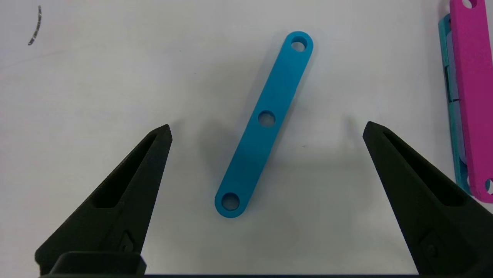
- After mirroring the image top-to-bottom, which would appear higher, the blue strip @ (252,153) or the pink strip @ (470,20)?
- The blue strip.
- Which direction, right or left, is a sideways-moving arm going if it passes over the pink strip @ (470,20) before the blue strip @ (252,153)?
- Left.
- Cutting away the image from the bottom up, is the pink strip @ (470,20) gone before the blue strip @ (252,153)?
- No.
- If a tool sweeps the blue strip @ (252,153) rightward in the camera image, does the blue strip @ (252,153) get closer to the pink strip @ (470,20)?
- Yes.
